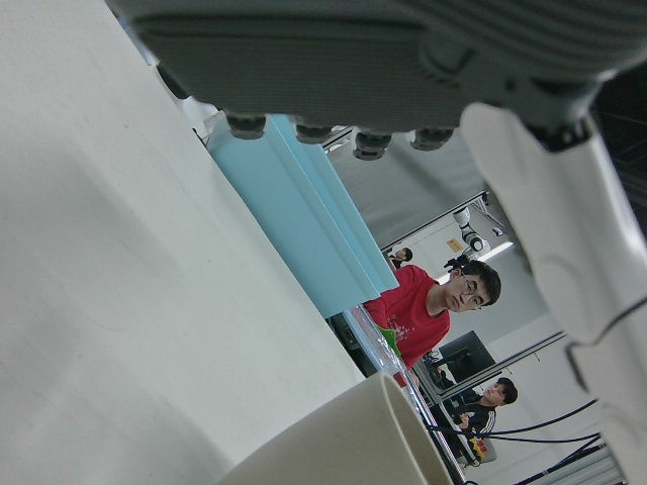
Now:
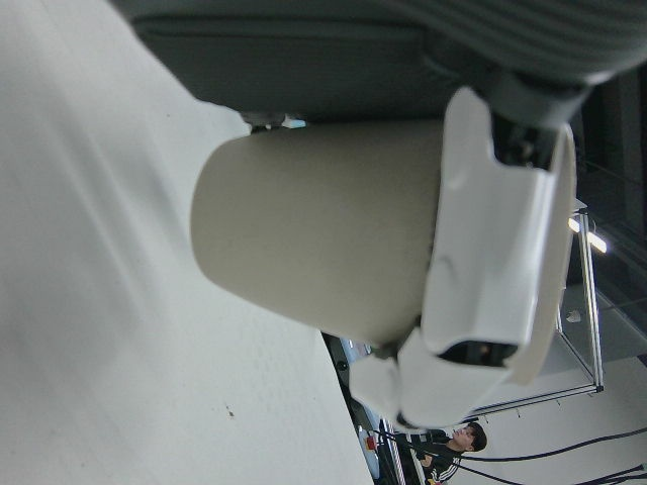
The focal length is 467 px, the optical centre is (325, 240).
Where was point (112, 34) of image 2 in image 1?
[159, 223]
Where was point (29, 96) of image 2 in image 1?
[147, 330]
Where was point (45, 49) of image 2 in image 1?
[138, 280]
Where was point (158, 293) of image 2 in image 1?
[258, 424]
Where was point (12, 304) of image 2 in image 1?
out of view
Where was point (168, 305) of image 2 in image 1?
[267, 429]
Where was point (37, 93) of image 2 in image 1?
[149, 323]
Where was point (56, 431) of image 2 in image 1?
out of view
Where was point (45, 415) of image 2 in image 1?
out of view
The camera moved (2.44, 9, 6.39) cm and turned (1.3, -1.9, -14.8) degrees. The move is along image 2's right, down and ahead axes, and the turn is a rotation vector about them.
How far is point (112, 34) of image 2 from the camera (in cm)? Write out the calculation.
Match in image 1: (159, 223)
Lens distortion: small
Corrected for the turn = (159, 223) rotated by (-1.3, 1.9, 14.8) degrees = (185, 194)
Parallax in y = 194 - 34 = 160 px
Pixels from centre = 194 - 240 = -46 px
Depth = (focal length * move down - pixels from centre * move ahead) / parallax = (467 * 9 - (-46) * 6.39) / 160 = (4203 - (-293.94)) / 160 = 4496.94 / 160 = 28.1 cm
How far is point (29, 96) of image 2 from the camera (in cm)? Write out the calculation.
Match in image 1: (147, 330)
Lens distortion: small
Corrected for the turn = (147, 330) rotated by (-1.3, 1.9, 14.8) degrees = (146, 294)
Parallax in y = 294 - 96 = 198 px
Pixels from centre = 294 - 240 = 54 px
Depth = (focal length * move down - pixels from centre * move ahead) / parallax = (467 * 9 - 54 * 6.39) / 198 = (4203 - 345.06) / 198 = 3857.94 / 198 = 19.5 cm
